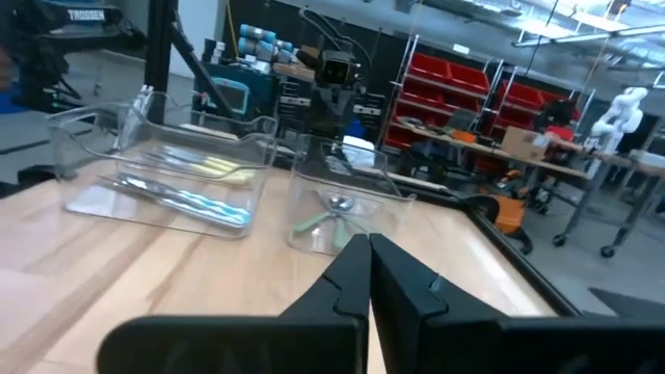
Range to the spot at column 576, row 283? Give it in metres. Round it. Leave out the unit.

2.57

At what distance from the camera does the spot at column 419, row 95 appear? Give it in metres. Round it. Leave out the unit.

4.05

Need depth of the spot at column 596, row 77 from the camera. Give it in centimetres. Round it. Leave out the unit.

434

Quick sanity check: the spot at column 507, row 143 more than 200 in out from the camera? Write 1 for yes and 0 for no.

0

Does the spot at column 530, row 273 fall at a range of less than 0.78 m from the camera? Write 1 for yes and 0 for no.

1

